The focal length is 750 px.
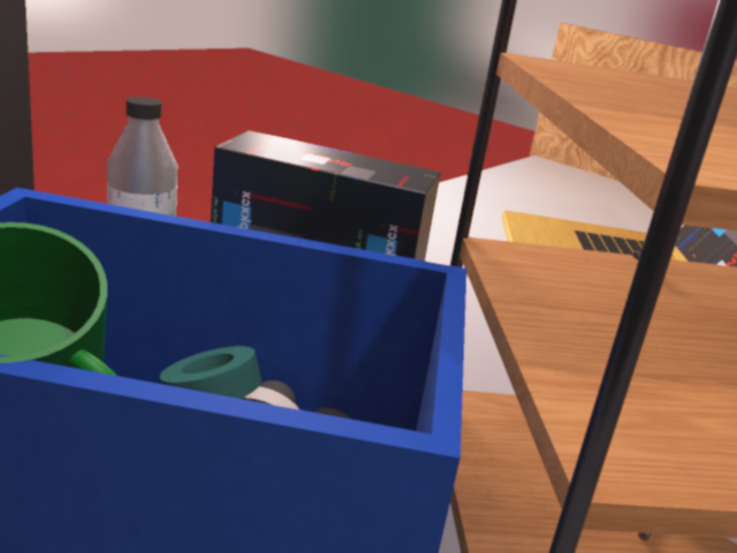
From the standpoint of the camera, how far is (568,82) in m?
0.438

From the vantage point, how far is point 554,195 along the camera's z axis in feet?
4.199

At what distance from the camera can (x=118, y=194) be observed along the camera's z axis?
2.256 ft

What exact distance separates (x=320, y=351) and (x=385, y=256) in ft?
0.265

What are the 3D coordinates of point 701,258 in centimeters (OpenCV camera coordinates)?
(44.2, -2.4, 98.3)

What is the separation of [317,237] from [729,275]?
0.326 metres

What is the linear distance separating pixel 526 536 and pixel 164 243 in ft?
0.998

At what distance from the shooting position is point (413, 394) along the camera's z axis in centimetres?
51.4

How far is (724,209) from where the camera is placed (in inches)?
10.22

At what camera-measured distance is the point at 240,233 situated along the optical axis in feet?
1.600

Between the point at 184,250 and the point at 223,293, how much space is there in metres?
0.037

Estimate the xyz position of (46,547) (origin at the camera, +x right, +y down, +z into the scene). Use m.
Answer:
(-0.148, 0.125, 0.353)

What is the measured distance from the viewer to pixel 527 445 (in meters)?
0.584

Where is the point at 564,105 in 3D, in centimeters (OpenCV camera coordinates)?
(10.0, -8.7, 37.9)

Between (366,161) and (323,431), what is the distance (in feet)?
0.984

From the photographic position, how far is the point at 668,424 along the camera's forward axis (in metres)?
0.376

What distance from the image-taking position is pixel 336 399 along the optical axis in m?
0.524

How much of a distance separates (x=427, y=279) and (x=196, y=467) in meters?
0.207
